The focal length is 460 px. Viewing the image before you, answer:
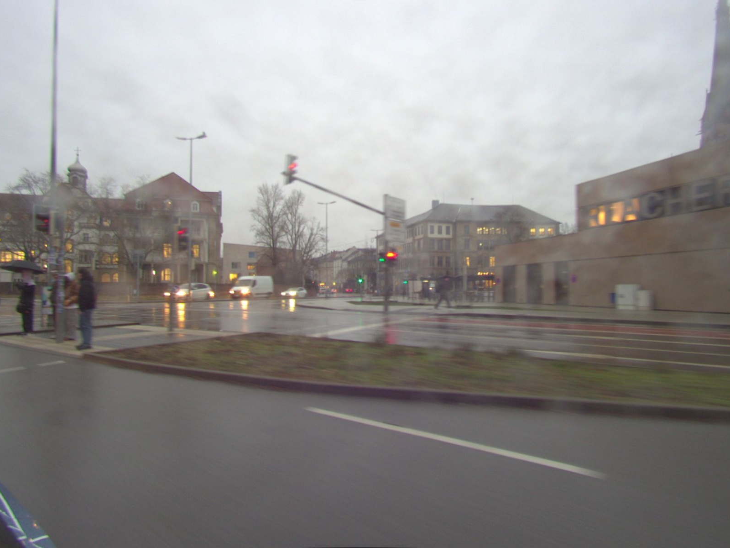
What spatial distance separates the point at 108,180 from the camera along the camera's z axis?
72.2 m

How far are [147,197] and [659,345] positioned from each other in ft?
244

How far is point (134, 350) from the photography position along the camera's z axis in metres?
9.50

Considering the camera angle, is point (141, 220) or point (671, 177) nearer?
point (671, 177)

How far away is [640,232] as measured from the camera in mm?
24319

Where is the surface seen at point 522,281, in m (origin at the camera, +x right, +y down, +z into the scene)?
(11.68, 0.53, 33.95)

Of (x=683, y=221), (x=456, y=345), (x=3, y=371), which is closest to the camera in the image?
(x=3, y=371)

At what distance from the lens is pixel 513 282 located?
117ft

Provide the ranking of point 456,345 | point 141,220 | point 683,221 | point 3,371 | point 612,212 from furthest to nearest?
point 141,220, point 612,212, point 683,221, point 456,345, point 3,371

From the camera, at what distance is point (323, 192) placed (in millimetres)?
20264

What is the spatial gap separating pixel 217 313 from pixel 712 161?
2452 centimetres

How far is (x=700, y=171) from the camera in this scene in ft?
70.1

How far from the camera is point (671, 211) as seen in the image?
22757 millimetres

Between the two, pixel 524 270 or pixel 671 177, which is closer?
pixel 671 177

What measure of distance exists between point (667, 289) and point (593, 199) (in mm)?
6900

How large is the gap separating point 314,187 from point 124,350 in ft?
38.7

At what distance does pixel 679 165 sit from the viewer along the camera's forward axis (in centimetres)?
2234

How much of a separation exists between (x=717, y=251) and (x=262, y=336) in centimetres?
2067

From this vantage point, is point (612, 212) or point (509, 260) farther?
point (509, 260)

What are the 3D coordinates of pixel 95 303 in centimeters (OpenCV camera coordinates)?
(-608, 65, 1023)

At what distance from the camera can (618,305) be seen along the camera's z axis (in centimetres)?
2535

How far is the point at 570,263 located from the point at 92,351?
27223 millimetres

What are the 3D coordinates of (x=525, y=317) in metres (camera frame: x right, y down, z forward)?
(6.89, 1.82, 19.64)
